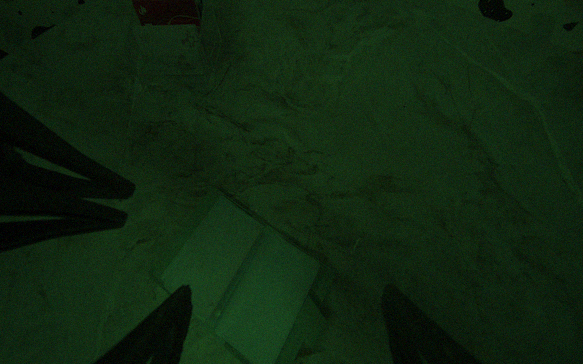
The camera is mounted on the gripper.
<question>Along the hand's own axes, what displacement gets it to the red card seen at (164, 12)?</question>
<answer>left 15.9 cm, then up 15.1 cm, then forward 27.7 cm</answer>
